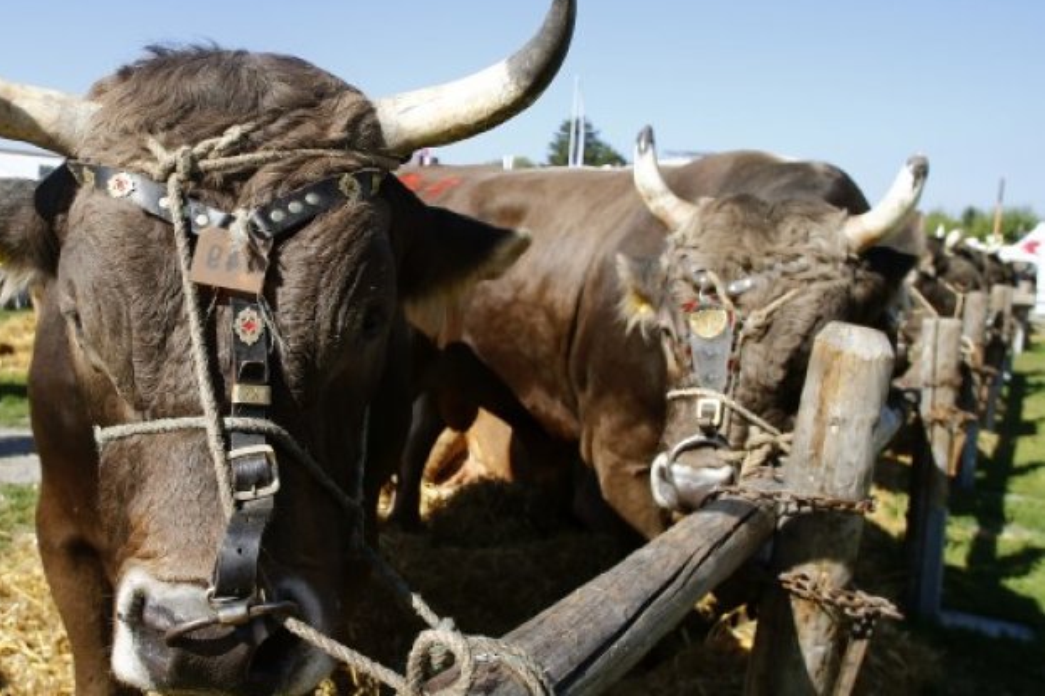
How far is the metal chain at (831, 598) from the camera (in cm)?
236.7
